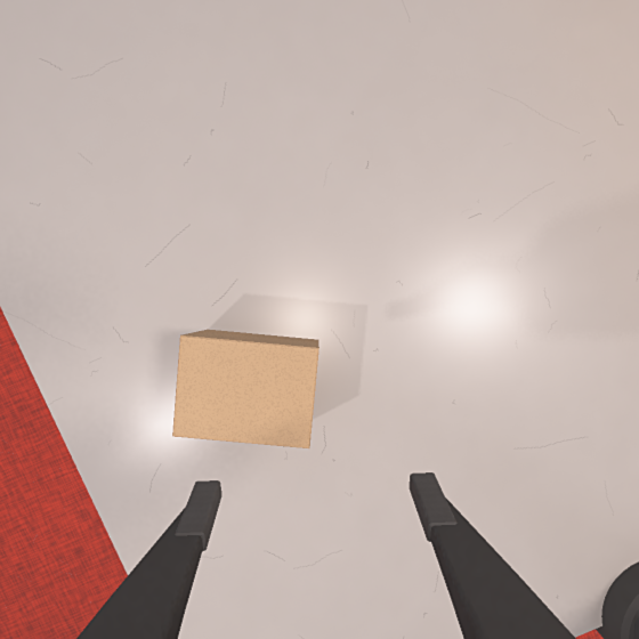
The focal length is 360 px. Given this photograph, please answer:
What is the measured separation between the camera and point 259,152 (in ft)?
0.839

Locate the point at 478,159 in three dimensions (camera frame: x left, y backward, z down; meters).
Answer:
(-0.114, -0.257, -0.115)

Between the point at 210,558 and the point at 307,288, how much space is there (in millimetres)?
214

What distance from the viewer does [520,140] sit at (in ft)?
0.842

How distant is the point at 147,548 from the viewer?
26.7cm

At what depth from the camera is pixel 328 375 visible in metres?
0.262

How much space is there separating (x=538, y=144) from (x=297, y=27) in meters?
0.190

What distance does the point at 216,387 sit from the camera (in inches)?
8.22

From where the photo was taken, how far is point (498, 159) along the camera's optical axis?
0.257 meters

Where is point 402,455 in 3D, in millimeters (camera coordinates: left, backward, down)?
(-61, -265, 101)

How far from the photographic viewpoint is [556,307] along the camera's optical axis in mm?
261

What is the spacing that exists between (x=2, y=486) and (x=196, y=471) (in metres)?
1.010

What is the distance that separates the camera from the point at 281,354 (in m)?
0.208

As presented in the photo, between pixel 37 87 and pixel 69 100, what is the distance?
0.95 inches
